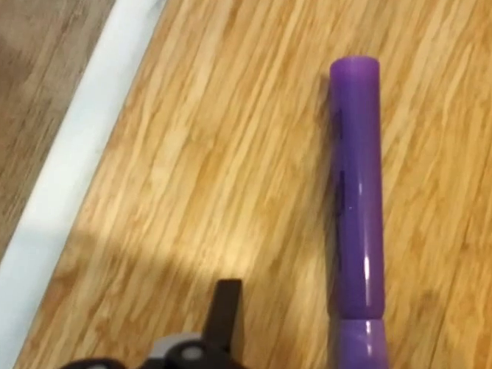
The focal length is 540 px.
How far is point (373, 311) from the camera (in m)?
0.187
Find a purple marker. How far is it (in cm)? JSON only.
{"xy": [359, 214], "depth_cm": 18.8}
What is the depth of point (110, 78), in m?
0.194
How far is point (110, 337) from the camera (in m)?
0.180
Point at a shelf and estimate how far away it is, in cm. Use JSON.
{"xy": [135, 284], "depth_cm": 18.3}
